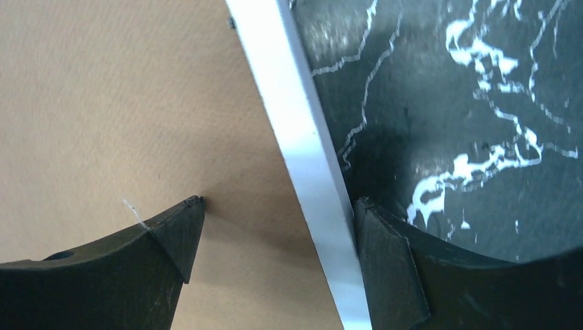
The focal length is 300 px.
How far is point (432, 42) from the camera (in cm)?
12.5
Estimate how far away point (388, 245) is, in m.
0.094
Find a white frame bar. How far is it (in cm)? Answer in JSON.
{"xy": [262, 16], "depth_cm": 11.3}
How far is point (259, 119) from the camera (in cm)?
13.6
